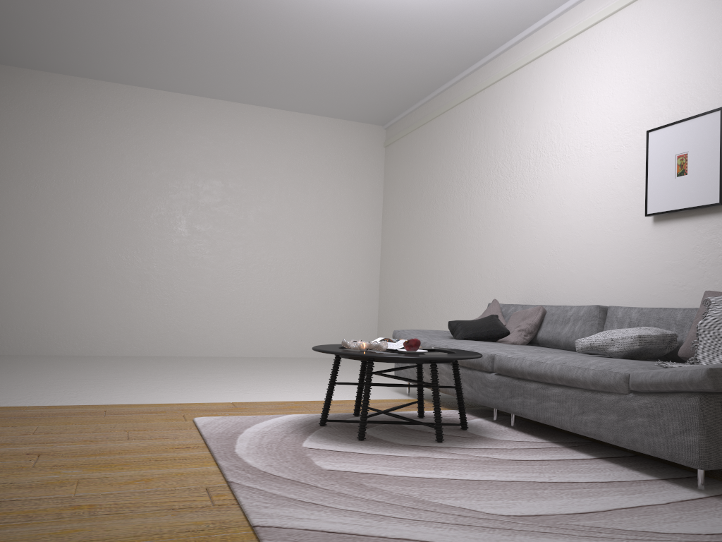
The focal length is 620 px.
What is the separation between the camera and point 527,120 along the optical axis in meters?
5.57

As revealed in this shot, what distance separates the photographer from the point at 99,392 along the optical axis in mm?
4474

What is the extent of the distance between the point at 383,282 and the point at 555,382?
5.35 meters

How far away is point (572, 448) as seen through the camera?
3112 millimetres

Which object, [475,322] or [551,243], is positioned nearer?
[475,322]

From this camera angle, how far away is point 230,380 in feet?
17.8

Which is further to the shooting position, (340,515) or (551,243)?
(551,243)

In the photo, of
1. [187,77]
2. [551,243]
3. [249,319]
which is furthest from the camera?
[249,319]

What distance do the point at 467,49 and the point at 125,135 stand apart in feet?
13.6

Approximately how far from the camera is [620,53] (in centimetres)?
453

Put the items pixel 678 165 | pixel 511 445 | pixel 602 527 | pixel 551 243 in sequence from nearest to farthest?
pixel 602 527 → pixel 511 445 → pixel 678 165 → pixel 551 243

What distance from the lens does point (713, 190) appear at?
144 inches

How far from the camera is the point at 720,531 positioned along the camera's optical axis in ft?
6.47

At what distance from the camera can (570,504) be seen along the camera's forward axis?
7.15 feet

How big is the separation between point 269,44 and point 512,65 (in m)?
2.35

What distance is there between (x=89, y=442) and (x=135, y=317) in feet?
15.7

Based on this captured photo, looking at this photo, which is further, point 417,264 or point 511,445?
point 417,264

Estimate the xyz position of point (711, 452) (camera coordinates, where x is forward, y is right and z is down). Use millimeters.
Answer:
(2387, 1245, 688)

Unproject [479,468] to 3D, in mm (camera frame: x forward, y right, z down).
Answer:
(2642, 394, 830)

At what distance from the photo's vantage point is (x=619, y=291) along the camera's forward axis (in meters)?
4.39

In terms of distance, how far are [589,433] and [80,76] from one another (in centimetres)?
692

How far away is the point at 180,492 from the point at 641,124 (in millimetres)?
3710

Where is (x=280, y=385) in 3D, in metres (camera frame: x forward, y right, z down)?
(5.23, -0.88, 0.95)
